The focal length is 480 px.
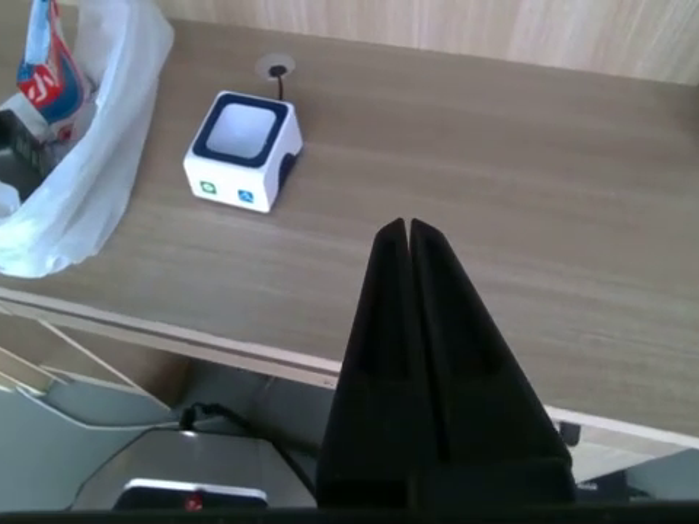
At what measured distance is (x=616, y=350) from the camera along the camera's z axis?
0.45 m

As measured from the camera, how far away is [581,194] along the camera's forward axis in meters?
0.54

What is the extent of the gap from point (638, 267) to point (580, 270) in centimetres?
6.4

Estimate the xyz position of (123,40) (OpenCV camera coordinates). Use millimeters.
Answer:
(-238, -234, 502)

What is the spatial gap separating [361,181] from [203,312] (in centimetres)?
23.1

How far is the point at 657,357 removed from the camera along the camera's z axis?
0.44 metres

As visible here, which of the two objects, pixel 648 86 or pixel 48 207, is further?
pixel 648 86

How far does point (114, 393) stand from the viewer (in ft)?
3.82

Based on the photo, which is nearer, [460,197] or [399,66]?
[460,197]

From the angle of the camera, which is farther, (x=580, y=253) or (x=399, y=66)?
(x=399, y=66)

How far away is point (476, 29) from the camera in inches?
25.06

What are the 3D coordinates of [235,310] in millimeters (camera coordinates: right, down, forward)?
(-114, 49, 479)

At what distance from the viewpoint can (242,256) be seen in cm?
51.0

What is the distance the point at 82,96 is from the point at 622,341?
674mm

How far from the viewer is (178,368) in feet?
3.75

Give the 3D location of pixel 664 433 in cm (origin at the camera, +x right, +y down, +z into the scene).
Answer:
(28.0, 15.2, 41.1)

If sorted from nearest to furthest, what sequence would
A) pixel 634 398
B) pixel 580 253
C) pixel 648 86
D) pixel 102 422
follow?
pixel 634 398 → pixel 580 253 → pixel 648 86 → pixel 102 422

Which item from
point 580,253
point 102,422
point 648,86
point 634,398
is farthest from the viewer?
point 102,422

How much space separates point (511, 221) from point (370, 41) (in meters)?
0.36

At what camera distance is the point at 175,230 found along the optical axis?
0.53 metres

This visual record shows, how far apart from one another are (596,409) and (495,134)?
0.34 m

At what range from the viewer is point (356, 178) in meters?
0.56

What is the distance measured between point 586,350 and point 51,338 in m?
1.10
